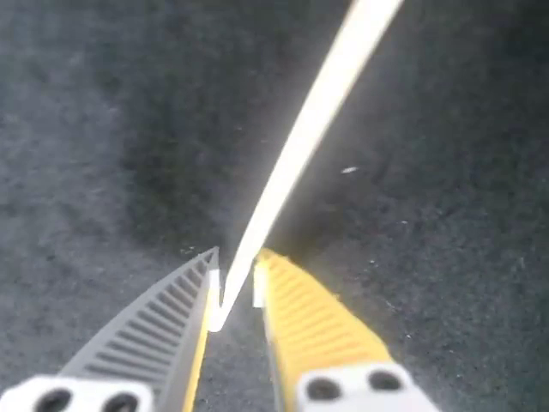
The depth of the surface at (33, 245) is 0.133 metres.
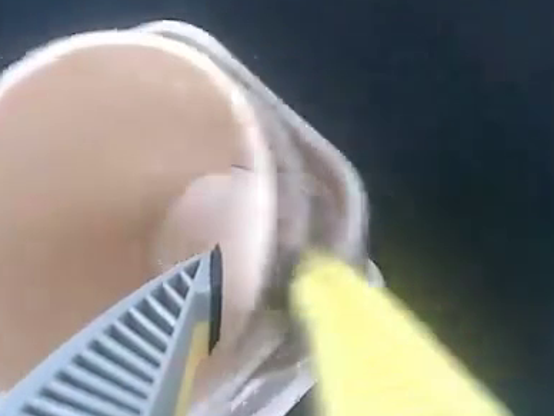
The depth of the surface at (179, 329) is 0.106 metres.
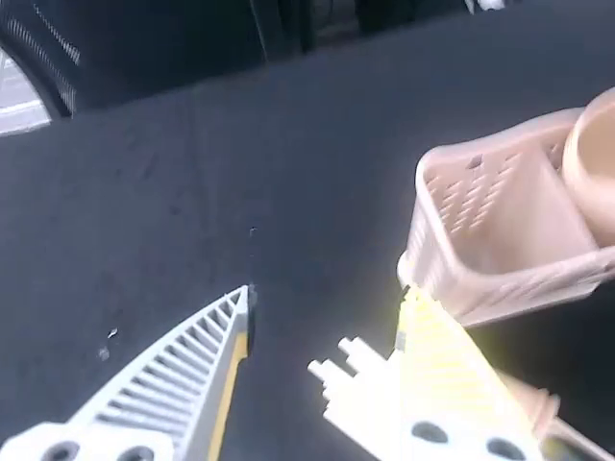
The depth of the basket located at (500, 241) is 0.346 metres.
